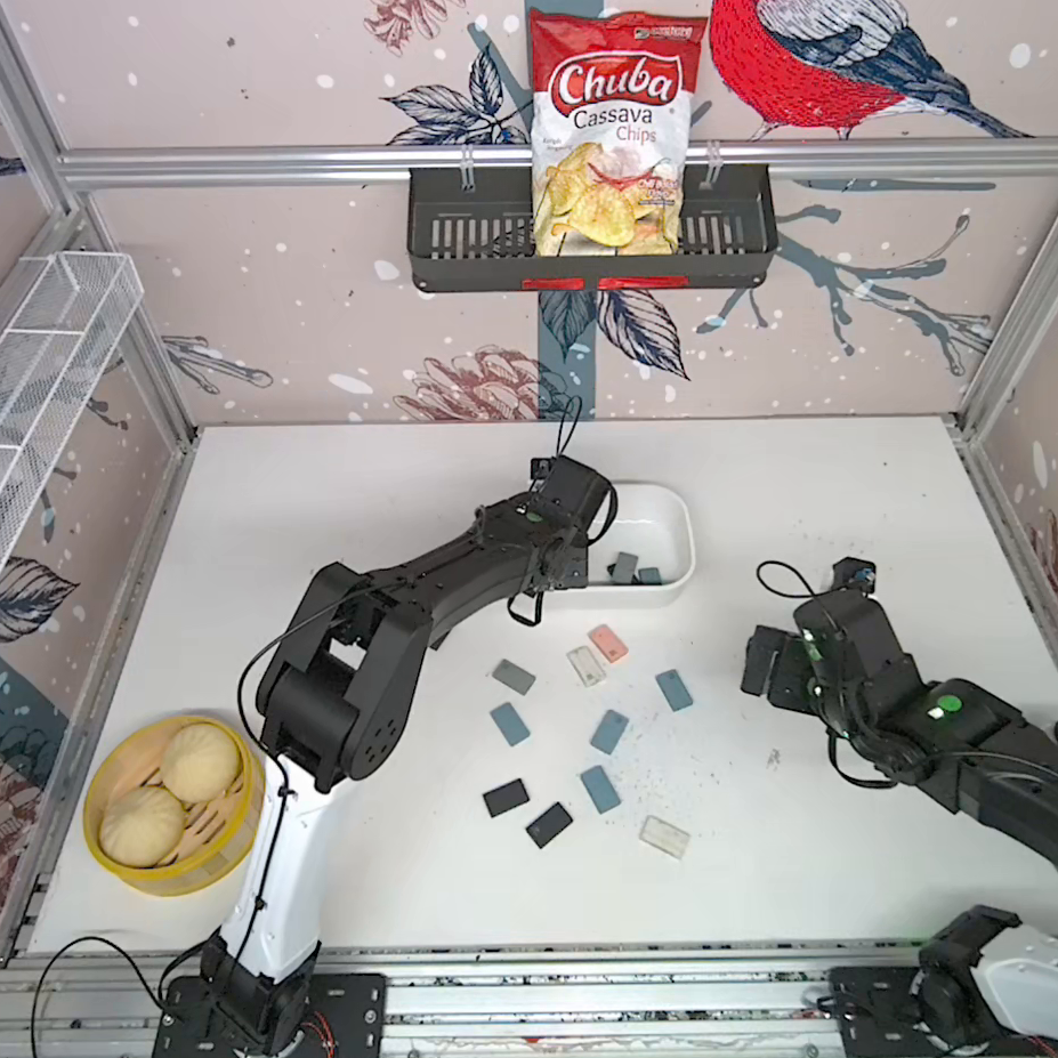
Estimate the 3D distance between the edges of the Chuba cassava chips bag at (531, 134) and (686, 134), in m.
0.164
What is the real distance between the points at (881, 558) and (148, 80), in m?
1.038
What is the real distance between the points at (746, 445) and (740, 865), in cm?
58.1
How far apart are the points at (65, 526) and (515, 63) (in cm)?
75.2
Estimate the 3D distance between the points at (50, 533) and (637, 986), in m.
0.806
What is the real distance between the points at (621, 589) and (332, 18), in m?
0.721
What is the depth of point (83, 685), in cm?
102.2
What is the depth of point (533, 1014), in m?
0.762
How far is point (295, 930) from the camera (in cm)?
63.4
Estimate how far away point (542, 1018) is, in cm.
75.7
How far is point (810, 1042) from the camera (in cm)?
73.3
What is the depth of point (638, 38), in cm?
85.6
